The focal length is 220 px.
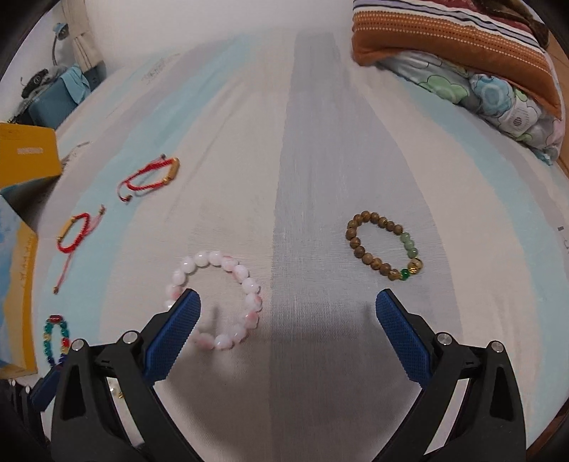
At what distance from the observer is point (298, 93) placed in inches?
13.39

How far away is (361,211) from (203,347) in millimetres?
163

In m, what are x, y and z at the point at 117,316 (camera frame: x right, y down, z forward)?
(-0.143, 0.070, 0.130)

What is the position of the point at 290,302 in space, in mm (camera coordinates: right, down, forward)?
(0, 48, 142)

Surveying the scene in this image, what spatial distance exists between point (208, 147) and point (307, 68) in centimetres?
38.3

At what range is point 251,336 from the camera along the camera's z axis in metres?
0.129

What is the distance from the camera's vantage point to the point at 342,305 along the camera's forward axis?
14.0cm

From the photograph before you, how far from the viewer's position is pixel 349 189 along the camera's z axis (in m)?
0.197

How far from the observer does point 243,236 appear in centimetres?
17.0

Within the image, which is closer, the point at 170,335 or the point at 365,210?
the point at 170,335

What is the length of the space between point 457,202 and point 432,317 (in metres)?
0.139

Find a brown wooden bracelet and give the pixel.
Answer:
(384, 245)

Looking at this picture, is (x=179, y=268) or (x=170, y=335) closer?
(x=170, y=335)

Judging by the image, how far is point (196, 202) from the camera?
0.629ft

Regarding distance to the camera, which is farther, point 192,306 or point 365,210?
point 365,210

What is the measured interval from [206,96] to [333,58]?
15.87 inches

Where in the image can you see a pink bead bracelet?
(213, 300)

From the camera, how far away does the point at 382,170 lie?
0.214 metres

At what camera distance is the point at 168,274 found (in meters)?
0.151
